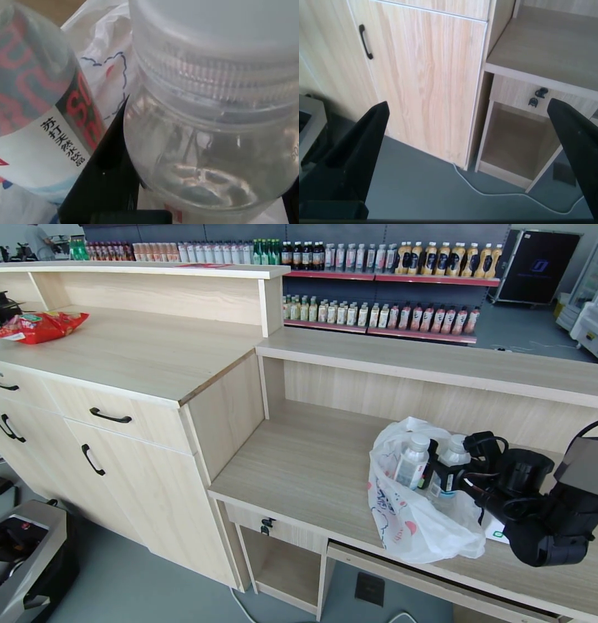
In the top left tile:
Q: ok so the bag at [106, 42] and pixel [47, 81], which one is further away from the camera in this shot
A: The bag at [106, 42]
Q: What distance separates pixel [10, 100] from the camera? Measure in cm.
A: Around 9cm
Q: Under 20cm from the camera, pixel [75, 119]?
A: Yes
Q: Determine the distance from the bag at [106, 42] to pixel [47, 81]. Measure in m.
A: Around 0.13m
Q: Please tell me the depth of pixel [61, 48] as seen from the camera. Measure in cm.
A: Around 10cm
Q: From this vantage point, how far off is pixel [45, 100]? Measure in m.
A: Around 0.09m
